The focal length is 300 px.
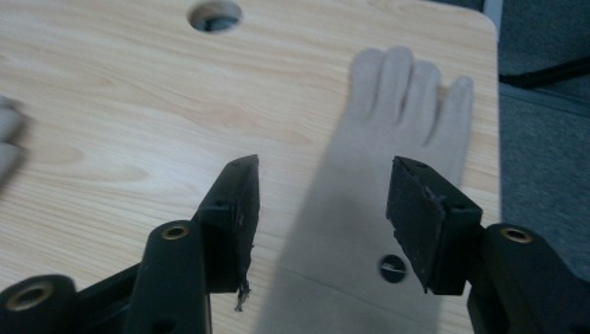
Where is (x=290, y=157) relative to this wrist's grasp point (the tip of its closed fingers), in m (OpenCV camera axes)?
(-0.012, -0.012, 0.094)

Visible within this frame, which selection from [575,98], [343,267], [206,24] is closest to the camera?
[343,267]

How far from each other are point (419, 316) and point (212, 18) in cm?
28.5

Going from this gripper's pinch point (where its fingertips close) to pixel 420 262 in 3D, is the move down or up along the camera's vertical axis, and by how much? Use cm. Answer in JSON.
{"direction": "down", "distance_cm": 2.0}

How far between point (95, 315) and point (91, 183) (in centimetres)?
16.5

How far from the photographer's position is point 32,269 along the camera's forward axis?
0.559 ft

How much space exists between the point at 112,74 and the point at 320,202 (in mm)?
197

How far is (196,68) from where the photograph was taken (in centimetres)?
24.5

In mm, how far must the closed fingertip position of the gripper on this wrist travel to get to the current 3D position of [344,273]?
72

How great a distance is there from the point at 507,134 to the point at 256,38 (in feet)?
3.203

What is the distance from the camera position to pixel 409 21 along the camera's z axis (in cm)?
27.7

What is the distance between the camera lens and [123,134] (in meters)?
0.214

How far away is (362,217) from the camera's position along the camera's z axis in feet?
0.574

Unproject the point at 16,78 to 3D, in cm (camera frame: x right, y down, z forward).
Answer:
(-22.0, -7.0, 23.8)

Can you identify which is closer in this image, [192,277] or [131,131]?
[192,277]

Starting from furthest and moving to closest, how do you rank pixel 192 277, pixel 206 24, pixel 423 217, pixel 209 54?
pixel 206 24, pixel 209 54, pixel 423 217, pixel 192 277

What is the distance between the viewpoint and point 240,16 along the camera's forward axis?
0.913 ft

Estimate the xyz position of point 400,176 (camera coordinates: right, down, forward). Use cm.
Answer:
(3.4, 0.3, 9.6)

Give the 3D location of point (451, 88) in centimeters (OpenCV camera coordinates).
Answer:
(11.3, -5.6, 21.6)

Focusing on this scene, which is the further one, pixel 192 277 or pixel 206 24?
pixel 206 24

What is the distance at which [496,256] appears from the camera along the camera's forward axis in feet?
0.205

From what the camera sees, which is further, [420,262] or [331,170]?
[331,170]

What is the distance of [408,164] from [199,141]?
0.512 ft

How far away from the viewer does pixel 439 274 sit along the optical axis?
0.076 meters

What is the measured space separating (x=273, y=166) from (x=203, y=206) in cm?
13.1

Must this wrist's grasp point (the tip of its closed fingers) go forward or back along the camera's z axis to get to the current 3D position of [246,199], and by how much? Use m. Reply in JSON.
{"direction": "back", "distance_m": 0.027}

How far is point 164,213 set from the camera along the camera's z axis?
18.7 cm
